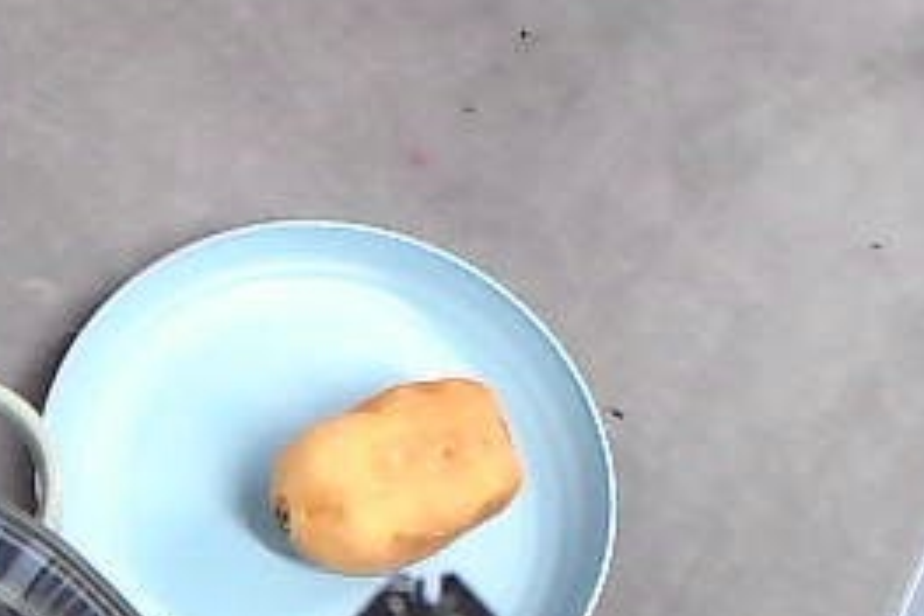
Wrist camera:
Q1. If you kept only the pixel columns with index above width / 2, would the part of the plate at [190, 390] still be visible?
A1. no

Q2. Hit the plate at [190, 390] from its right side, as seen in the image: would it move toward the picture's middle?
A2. no

